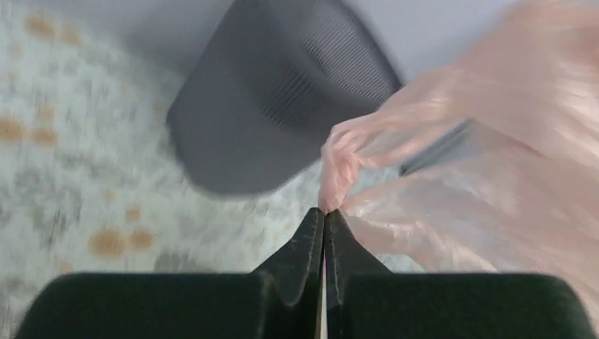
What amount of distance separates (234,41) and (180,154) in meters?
0.207

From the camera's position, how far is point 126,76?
66.4 cm

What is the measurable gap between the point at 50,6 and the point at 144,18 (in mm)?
134

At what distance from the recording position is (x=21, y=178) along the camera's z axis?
0.478m

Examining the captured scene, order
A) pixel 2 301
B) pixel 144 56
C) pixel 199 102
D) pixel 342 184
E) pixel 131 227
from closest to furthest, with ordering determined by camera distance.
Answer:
pixel 342 184
pixel 2 301
pixel 131 227
pixel 199 102
pixel 144 56

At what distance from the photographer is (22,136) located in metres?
0.506

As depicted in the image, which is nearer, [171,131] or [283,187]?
[171,131]

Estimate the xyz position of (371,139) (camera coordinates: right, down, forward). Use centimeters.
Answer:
(3.0, -1.2, 16.2)

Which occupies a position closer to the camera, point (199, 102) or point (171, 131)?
point (199, 102)

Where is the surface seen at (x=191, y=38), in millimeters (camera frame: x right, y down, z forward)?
(-191, -234, 721)

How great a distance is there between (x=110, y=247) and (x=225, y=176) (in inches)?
6.92

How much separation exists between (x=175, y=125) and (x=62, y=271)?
26.8 cm

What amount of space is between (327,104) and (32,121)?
1.217 ft

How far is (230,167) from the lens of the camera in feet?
1.909

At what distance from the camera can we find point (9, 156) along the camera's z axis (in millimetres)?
484

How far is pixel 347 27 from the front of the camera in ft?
2.169

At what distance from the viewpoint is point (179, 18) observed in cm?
68.8

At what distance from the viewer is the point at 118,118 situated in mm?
608

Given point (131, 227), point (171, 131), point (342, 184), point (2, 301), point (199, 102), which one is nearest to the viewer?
point (342, 184)

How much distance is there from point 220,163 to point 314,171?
0.302m

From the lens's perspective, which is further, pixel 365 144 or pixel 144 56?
pixel 144 56

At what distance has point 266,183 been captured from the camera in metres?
0.649

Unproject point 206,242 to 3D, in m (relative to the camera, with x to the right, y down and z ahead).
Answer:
(-0.131, 0.104, 0.584)
